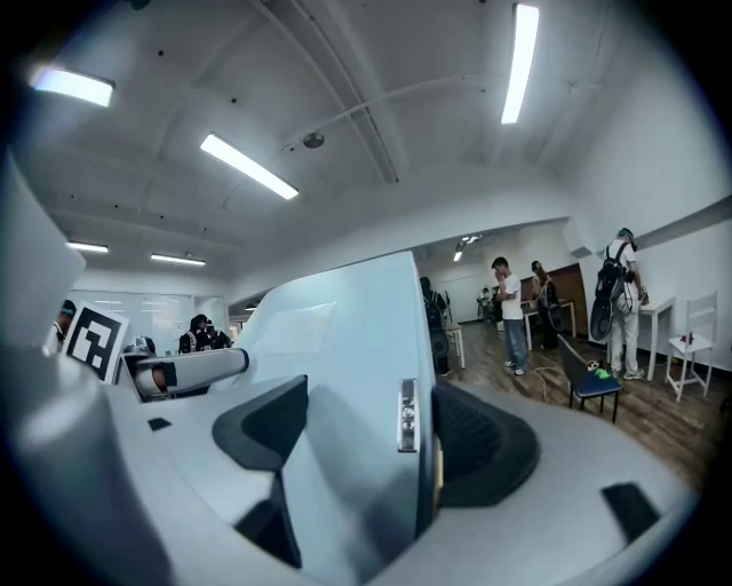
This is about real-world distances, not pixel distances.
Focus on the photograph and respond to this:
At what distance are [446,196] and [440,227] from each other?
0.591 meters

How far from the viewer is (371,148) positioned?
2.096m

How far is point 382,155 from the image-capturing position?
2.240 m

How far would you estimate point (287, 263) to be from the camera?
362.9cm

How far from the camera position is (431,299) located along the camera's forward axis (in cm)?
277.0

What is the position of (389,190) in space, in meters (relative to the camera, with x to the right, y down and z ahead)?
(0.390, -1.894, 2.888)

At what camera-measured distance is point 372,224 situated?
2.983 metres

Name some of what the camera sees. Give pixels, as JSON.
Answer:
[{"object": "board", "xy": [343, 367]}]

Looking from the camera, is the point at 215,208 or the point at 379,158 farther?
the point at 215,208

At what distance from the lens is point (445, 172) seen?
8.332 feet

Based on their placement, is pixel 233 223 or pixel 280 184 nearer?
pixel 280 184

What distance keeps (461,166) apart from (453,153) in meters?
0.272

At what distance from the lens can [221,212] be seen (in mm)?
2817

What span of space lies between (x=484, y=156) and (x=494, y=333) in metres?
5.016

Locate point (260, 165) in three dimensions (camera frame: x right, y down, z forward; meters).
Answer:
(-1.114, -1.319, 1.360)

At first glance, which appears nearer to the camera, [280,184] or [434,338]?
[280,184]

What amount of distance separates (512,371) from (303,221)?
489.7cm

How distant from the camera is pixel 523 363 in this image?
202.5 centimetres
